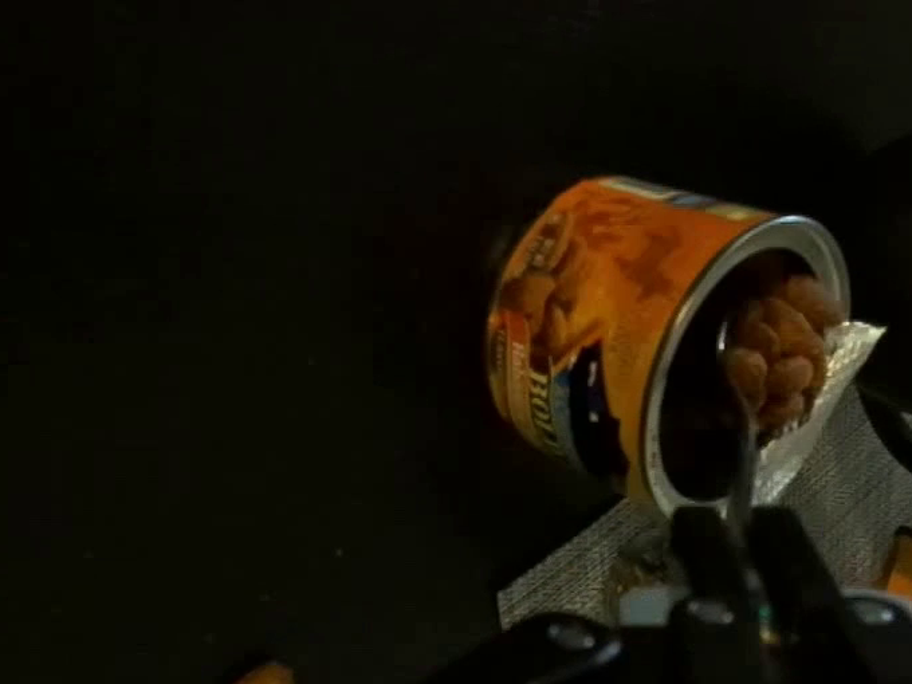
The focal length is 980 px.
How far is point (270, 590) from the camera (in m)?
0.252
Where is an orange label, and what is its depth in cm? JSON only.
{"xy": [625, 242], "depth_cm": 21.8}
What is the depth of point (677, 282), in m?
0.204
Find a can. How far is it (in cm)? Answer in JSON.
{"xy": [606, 302], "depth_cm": 21.4}
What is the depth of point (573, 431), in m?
0.224
